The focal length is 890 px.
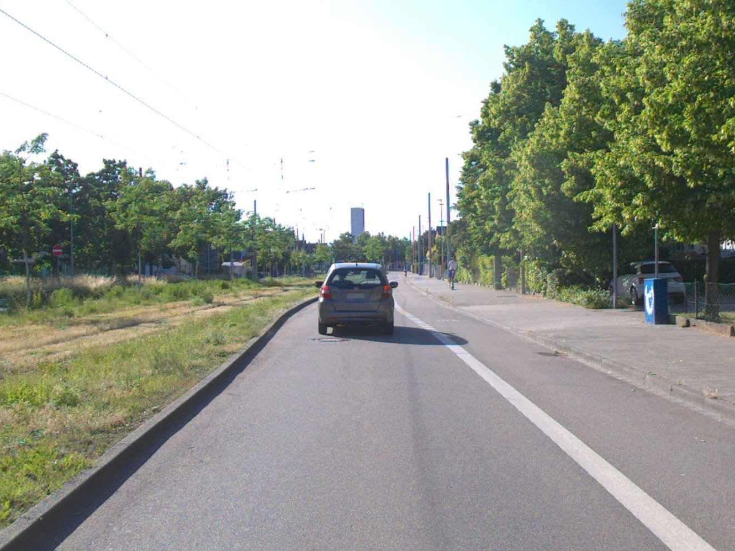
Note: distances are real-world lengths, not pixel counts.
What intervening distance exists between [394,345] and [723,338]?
5.98 meters

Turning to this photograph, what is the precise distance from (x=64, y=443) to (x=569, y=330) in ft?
45.3

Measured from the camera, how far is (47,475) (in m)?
5.81

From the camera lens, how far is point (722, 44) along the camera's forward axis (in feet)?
40.6

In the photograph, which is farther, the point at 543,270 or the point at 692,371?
the point at 543,270

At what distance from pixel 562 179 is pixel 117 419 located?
76.6 ft

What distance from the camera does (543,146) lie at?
29.5m

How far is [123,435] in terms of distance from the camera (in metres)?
7.31

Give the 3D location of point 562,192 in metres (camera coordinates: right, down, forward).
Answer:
(6.31, -2.57, 28.65)

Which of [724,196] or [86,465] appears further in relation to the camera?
[724,196]

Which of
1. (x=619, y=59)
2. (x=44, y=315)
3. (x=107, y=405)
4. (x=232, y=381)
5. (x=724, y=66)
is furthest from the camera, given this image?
(x=44, y=315)

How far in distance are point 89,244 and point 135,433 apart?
7149cm

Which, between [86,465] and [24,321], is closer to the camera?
[86,465]

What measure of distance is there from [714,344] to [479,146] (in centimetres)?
3031

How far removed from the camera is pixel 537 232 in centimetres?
3096

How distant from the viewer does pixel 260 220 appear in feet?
257

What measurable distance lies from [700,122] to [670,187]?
620 centimetres

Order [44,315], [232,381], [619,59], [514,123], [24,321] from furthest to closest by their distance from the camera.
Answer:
1. [514,123]
2. [44,315]
3. [24,321]
4. [619,59]
5. [232,381]

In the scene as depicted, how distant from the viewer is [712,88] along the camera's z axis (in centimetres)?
1282

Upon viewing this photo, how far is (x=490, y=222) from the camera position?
38934 millimetres

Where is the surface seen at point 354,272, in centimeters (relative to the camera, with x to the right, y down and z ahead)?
(-26, -6, 1869)

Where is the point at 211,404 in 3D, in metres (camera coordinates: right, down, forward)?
(-1.67, 1.32, 9.63)

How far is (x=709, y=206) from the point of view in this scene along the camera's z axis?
708 inches
